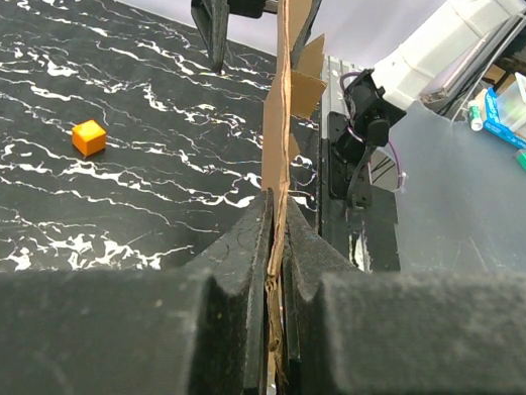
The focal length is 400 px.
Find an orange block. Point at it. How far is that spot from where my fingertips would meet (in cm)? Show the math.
Where the fingertips would meet: at (275, 205), depth ~ 14.9 cm
Orange block: at (89, 136), depth ~ 48.2 cm
Forward = object depth - fingertip depth = 48.2 - 14.9 = 33.3 cm
Right of the fingertips ~ -23.2 cm
Down from the fingertips ~ -4.1 cm
Distance = sqrt(forward**2 + right**2 + down**2) = sqrt(33.3**2 + (-23.2)**2 + (-4.1)**2) = 40.8 cm
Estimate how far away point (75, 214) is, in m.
0.440
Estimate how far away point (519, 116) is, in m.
0.849
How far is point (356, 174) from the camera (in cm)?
61.4
